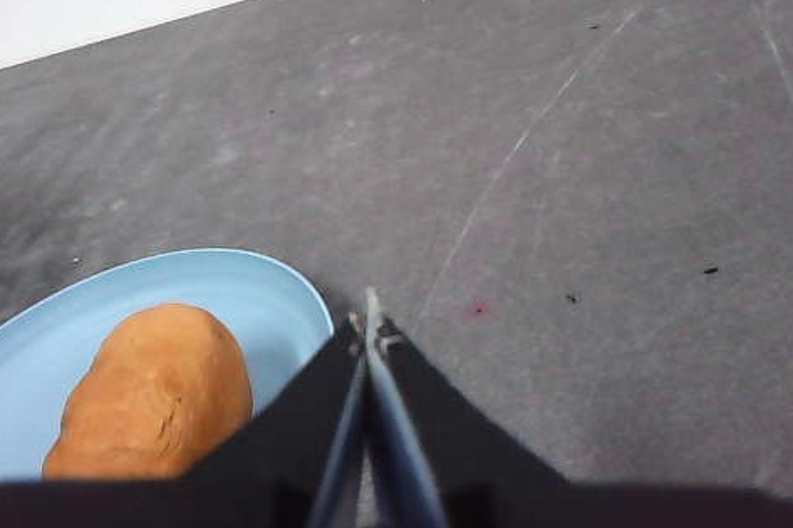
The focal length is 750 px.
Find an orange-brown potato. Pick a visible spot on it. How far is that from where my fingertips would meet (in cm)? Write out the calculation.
Where the fingertips would meet: at (368, 334), depth ≈ 13.4 cm
Orange-brown potato: at (163, 393), depth ≈ 24.3 cm
Ahead = object depth − fingertip depth = 24.3 − 13.4 = 10.9 cm
Right of the fingertips ≈ -6.6 cm
Down from the fingertips ≈ 4.0 cm
Total distance = √(ahead² + right² + down²) = √(10.9² + (-6.6)² + 4.0²) = 13.4 cm
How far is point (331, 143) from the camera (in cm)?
47.0
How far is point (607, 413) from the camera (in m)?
0.254
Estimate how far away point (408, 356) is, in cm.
11.0
